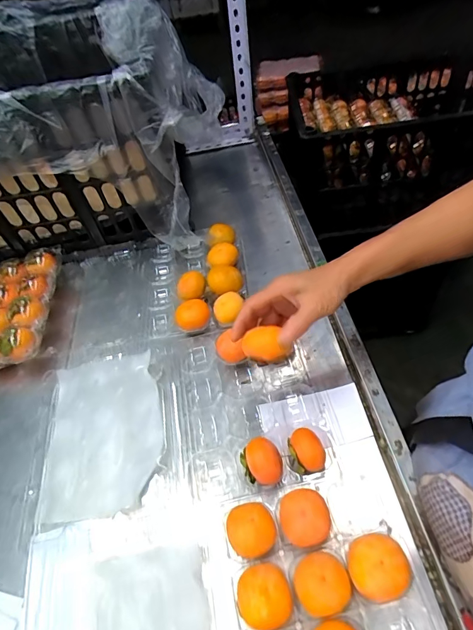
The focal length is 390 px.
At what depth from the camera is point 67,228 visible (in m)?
0.682

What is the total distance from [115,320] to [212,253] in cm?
19.0

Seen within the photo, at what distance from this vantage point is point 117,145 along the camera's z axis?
0.551 meters

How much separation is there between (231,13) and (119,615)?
2.968ft

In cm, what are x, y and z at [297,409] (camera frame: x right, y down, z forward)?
(7.6, 11.6, 48.0)

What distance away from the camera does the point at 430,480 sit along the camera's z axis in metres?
0.340

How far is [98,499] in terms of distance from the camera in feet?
1.468

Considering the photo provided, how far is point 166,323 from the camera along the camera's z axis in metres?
0.592

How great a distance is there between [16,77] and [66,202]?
317 mm

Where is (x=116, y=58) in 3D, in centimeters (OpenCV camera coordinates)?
(-22.1, -47.2, 71.5)

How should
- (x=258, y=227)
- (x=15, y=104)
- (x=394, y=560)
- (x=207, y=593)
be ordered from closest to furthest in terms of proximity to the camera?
1. (x=394, y=560)
2. (x=207, y=593)
3. (x=15, y=104)
4. (x=258, y=227)

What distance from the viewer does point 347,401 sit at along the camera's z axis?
47.7 cm

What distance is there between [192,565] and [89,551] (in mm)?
112

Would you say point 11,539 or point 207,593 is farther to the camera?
point 11,539

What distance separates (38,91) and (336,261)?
42.6cm

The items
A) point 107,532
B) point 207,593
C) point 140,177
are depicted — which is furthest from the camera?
point 140,177

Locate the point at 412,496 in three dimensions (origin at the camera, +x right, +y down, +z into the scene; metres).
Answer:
(0.174, 0.179, 0.384)

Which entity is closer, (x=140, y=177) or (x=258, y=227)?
(x=140, y=177)

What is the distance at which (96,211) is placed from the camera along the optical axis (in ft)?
2.169

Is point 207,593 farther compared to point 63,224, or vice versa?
point 63,224

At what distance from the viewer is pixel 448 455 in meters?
0.334

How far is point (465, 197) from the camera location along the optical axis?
0.385 m

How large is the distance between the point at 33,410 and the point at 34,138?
0.363 m
